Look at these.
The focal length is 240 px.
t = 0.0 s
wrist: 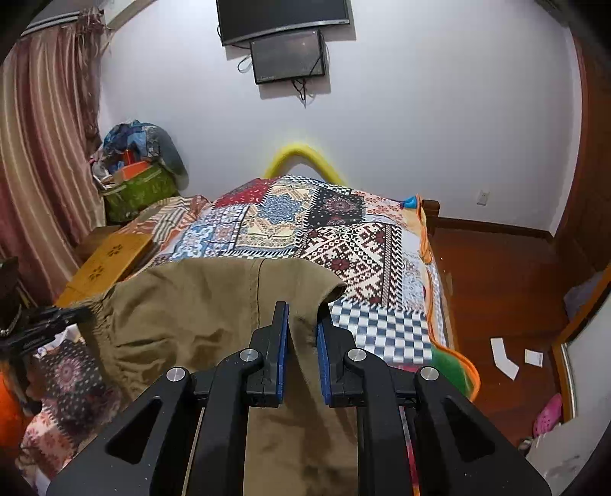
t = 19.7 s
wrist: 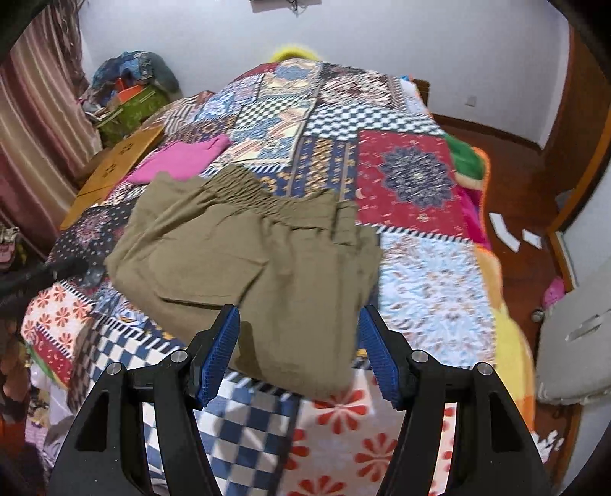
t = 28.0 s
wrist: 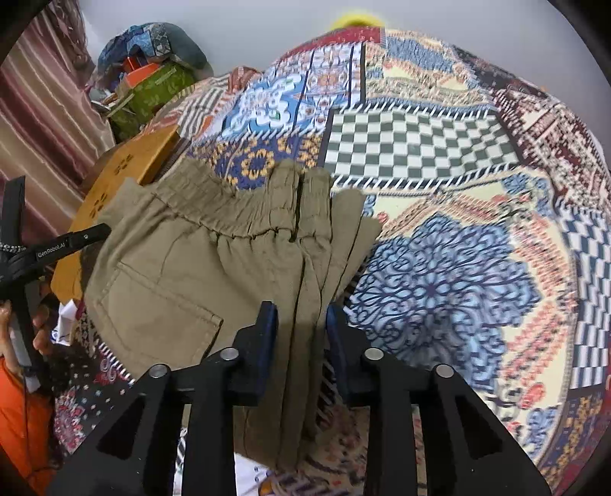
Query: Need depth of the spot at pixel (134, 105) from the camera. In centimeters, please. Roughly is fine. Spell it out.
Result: Ninety-one centimetres
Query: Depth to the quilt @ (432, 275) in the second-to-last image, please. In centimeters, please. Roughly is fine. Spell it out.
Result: Twenty-two centimetres
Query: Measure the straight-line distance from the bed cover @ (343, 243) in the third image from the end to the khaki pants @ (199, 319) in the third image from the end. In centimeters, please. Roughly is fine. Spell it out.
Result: Thirty-eight centimetres
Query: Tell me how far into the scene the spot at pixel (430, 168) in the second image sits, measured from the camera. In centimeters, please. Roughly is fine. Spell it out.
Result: Thirty centimetres
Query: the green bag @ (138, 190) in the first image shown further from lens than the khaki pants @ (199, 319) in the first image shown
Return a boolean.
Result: True
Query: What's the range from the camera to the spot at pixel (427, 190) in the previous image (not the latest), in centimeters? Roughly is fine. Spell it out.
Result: Twenty-nine centimetres
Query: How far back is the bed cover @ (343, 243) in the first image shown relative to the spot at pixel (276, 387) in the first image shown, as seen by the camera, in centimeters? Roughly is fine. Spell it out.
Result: Forty-three centimetres
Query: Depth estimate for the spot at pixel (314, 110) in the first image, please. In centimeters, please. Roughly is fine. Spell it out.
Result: One hundred nineteen centimetres
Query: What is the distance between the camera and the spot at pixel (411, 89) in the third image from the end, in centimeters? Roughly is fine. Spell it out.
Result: Ninety-seven centimetres
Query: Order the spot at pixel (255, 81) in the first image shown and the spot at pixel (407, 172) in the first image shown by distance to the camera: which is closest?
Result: The spot at pixel (255, 81) in the first image shown
